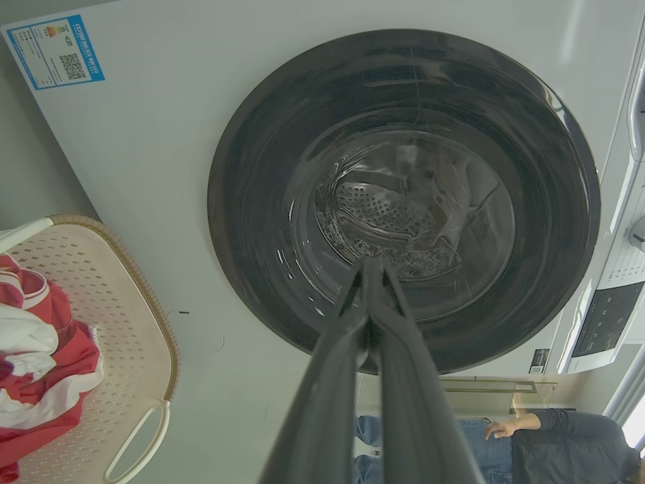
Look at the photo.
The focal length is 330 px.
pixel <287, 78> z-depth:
34.9 cm.
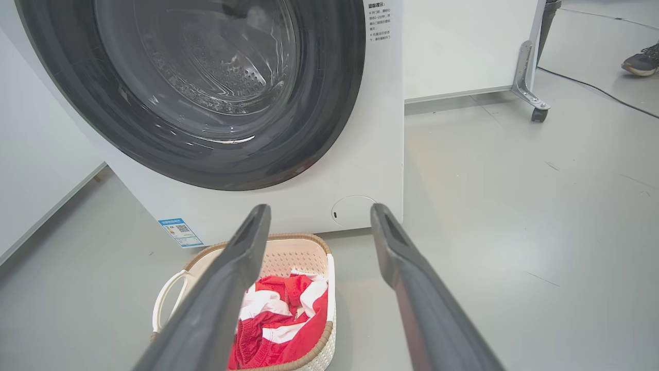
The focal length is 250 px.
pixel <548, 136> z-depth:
77.3 cm.
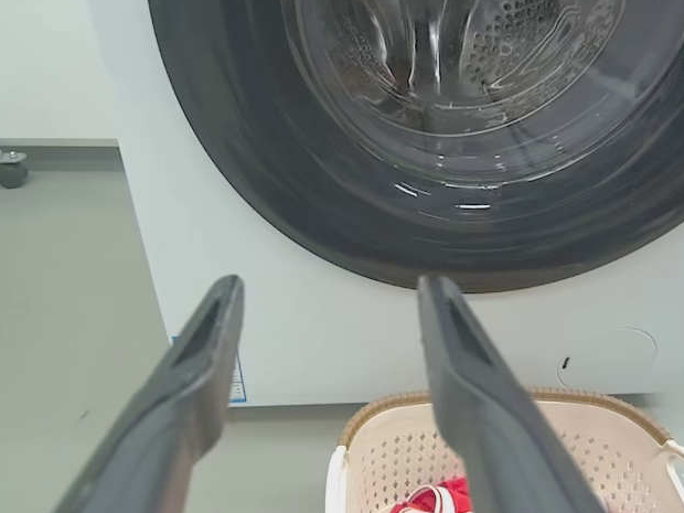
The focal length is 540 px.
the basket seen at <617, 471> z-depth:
49.6 cm.
